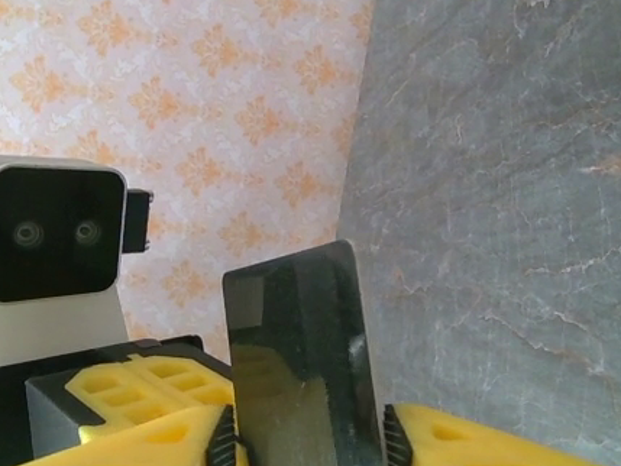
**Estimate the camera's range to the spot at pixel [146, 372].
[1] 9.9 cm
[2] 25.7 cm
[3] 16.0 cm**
[3] 16.0 cm

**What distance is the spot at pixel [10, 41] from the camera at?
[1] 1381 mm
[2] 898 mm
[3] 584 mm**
[3] 584 mm

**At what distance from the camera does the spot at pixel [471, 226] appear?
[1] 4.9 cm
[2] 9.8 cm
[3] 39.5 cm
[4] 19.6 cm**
[3] 39.5 cm

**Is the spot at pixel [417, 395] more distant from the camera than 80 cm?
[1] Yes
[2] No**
[2] No

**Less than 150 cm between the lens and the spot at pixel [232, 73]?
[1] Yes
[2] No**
[1] Yes

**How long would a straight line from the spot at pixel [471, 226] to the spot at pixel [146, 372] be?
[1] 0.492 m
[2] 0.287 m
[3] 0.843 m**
[2] 0.287 m

